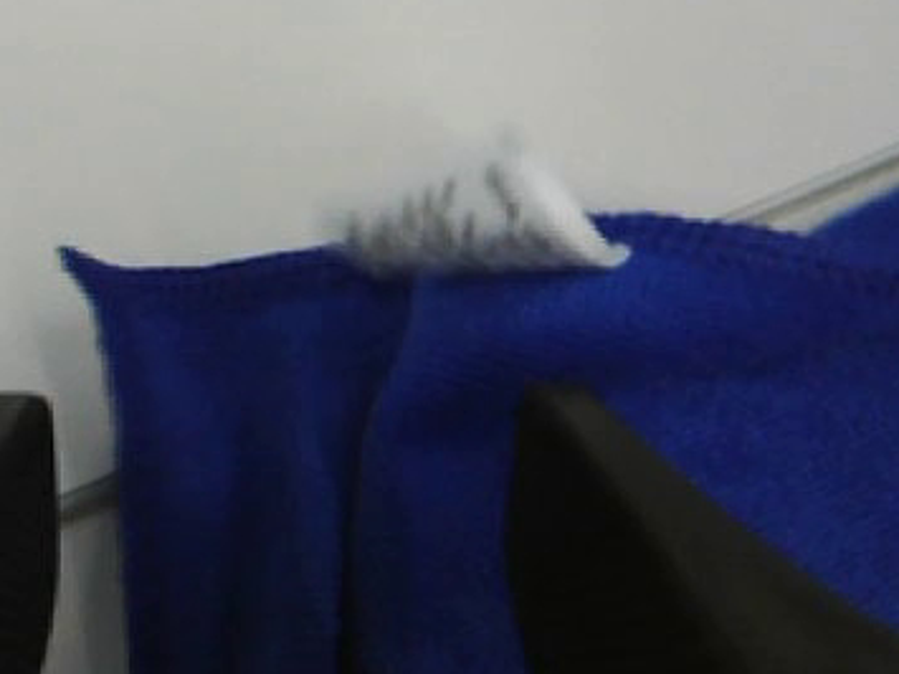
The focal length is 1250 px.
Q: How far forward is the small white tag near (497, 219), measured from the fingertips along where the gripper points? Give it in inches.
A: roughly 2.6in
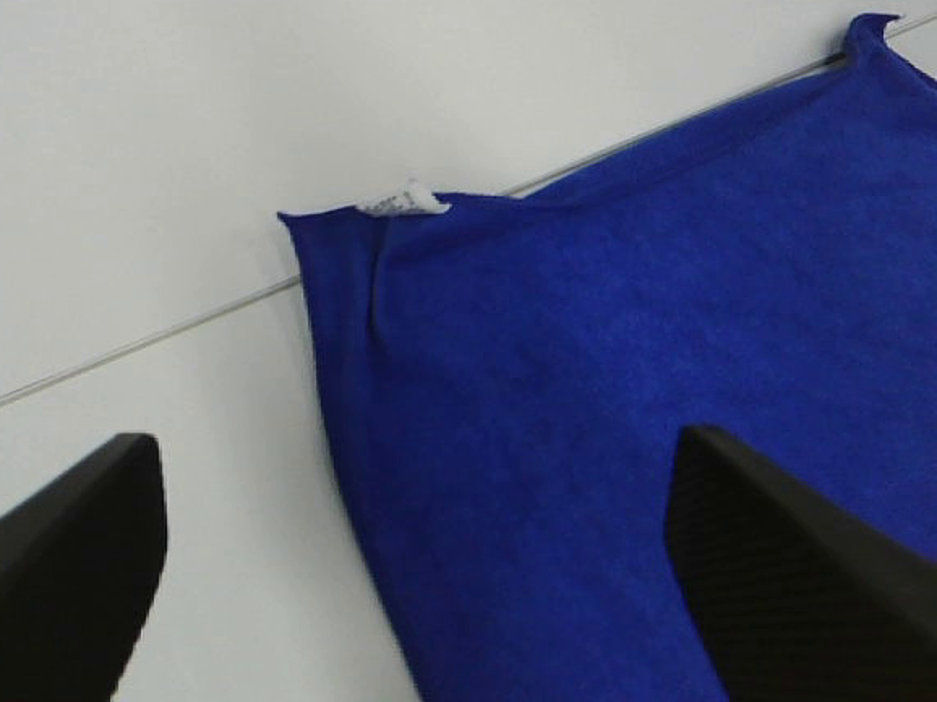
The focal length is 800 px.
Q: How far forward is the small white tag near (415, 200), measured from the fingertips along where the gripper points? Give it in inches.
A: roughly 9.2in
